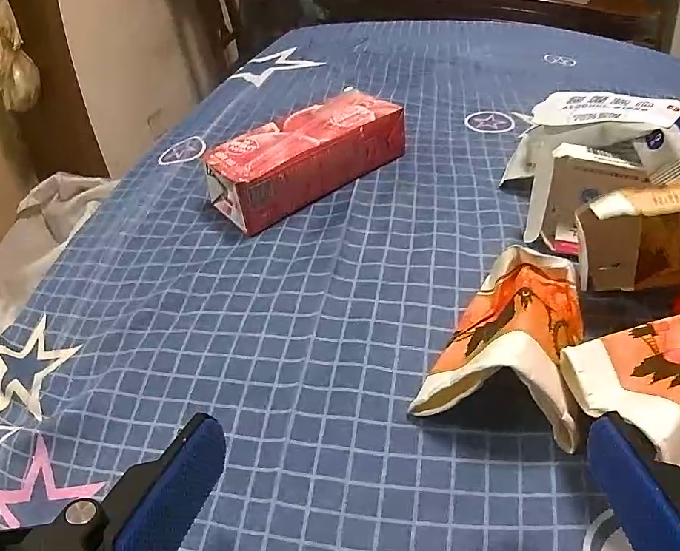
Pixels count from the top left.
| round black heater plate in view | no |
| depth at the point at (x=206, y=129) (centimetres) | 39.6 |
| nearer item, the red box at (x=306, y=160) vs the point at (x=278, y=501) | point at (x=278, y=501) |
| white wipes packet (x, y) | (x=621, y=123) |
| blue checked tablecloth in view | yes |
